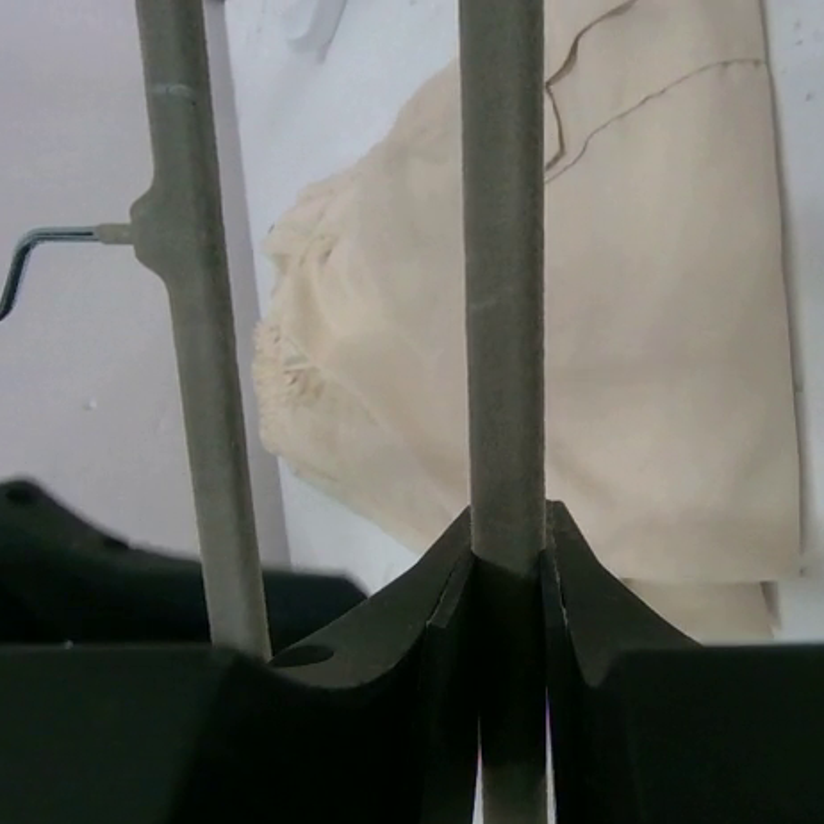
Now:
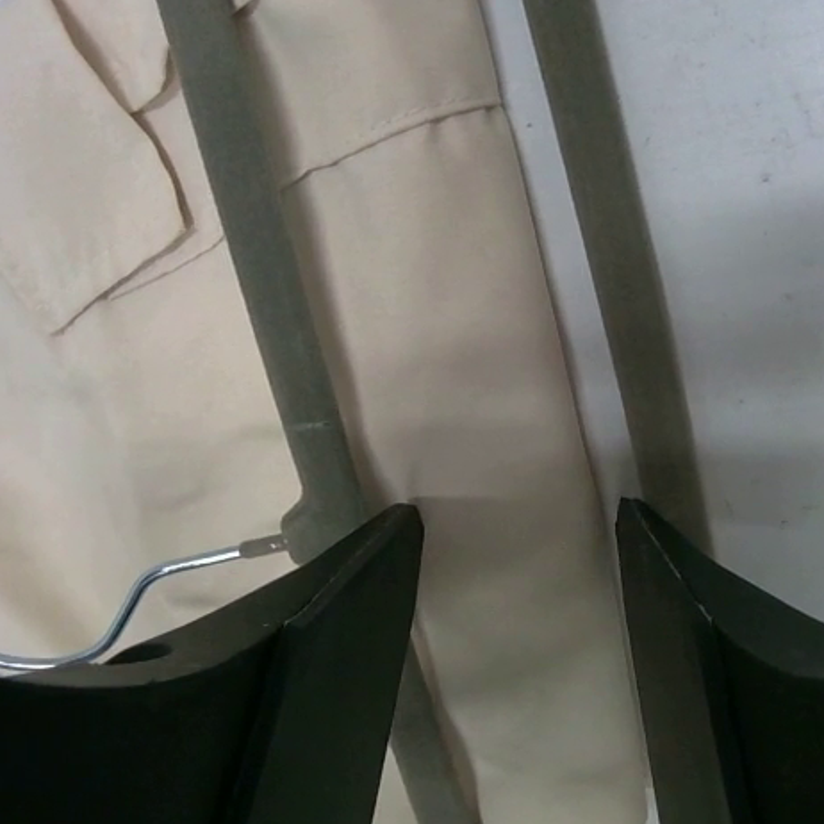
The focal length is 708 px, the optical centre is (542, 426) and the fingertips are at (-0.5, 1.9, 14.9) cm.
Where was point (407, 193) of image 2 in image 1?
[701, 105]
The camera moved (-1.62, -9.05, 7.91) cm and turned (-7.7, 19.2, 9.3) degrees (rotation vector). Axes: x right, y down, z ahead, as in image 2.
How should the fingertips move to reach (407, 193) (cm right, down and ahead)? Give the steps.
Same point in image 1: (701, 105)
Lens distortion: small
Corrected for the turn = (701, 105) rotated by (7.7, -19.2, -9.3) degrees = (398, -19)
Shift in y = -19 - 193 = -212 px
Pixels from centre = -19 - 426 = -445 px
Depth = (focal length * move down - pixels from centre * move ahead) / shift = (708 * (-9.05) - (-445) * 7.91) / (-212) = (-6407.4 - (-3519.95)) / (-212) = -2887.45 / (-212) = 13.6 cm
Right of the camera = (x - centre x) * depth / focal length = (407 - 542) * 13.6 / 708 = -2.6 cm
Down from the camera = (y - centre y) * depth / focal length = (193 - 426) * 13.6 / 708 = -4.5 cm
Offset = (right, down, depth) - fingertips = (-2.6, -4.5, 13.6) - (-0.5, 1.9, 14.9) = (-2.1, -6.4, -1.3) cm
Would the fingertips close on that exact spot? no
